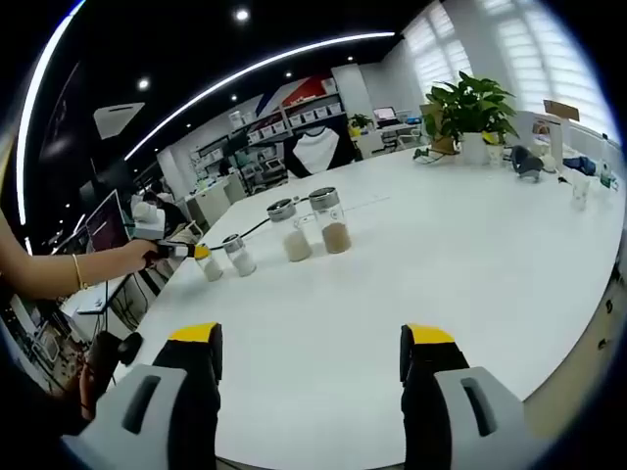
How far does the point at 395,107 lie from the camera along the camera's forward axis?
4257 mm

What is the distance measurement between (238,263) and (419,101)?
4656mm

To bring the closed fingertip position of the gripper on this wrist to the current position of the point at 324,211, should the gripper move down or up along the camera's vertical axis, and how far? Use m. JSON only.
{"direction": "up", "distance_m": 0.097}

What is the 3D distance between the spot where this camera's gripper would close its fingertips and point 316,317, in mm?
173

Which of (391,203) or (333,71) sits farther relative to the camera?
(333,71)

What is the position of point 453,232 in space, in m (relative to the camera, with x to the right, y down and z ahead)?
(0.277, -0.002, 0.333)

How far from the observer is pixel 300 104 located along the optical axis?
437.7cm

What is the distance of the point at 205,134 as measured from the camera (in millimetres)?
4593

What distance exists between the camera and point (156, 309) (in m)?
0.427

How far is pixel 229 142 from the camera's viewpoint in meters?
3.355

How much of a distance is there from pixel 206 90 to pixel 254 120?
1701 mm

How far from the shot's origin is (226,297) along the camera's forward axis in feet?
1.304

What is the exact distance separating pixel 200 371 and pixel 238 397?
0.209 meters

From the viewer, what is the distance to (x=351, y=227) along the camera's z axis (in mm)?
484

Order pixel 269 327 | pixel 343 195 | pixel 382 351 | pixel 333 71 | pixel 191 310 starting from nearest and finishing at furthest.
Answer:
1. pixel 382 351
2. pixel 269 327
3. pixel 191 310
4. pixel 343 195
5. pixel 333 71

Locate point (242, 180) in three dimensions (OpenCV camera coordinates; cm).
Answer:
(-152.8, -117.6, 428.6)

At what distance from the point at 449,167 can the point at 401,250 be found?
52.3 centimetres

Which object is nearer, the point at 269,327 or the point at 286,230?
the point at 269,327

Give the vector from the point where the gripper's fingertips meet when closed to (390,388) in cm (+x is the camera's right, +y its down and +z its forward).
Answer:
(7.2, 10.8, 3.2)

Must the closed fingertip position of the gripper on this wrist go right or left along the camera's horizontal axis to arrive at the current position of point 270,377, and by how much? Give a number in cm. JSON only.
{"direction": "left", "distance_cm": 6.3}

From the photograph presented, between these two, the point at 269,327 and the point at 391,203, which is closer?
the point at 269,327

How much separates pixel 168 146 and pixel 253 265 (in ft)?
19.747

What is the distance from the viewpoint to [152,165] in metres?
4.470

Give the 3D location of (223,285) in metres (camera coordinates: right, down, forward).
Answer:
(-0.206, 0.122, 0.443)

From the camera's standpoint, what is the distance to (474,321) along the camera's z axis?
0.177 meters

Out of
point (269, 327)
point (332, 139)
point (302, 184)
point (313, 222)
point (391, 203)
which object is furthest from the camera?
point (332, 139)

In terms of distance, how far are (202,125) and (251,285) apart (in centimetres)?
583.4
